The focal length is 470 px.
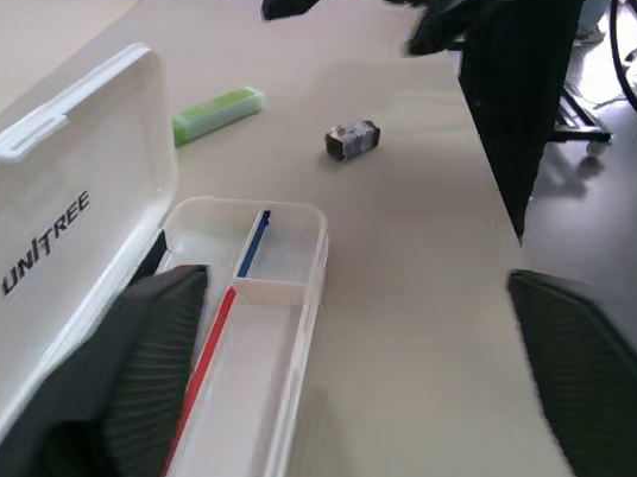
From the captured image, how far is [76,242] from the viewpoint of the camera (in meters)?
0.189

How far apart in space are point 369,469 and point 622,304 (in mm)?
125

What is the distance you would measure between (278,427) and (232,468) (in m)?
0.022

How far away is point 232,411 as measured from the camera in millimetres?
184

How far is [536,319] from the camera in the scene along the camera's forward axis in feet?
0.297

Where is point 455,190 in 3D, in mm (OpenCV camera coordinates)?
(89, -31, 304)

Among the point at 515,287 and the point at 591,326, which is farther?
the point at 515,287

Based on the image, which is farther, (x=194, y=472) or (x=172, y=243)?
(x=172, y=243)

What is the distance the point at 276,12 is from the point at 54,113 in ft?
0.390

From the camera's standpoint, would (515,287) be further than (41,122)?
No

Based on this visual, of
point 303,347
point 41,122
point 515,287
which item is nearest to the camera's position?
point 515,287

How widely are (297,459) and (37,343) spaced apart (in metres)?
0.106

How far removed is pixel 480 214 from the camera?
28.5cm

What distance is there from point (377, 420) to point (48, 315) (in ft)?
0.435

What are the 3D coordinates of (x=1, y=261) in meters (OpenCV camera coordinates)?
(-0.101, 0.007, 0.149)

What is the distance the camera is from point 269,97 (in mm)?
416

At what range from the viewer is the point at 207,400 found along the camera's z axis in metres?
0.188

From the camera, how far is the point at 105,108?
19.2cm

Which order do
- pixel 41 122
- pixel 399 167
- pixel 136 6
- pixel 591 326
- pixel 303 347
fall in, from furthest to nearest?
pixel 136 6, pixel 399 167, pixel 303 347, pixel 41 122, pixel 591 326

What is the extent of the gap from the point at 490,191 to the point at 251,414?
0.685ft

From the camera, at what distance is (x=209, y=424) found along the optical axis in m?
0.180

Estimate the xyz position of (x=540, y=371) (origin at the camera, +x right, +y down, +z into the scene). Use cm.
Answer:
(4.3, 2.6, 8.8)

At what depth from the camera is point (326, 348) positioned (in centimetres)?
21.2
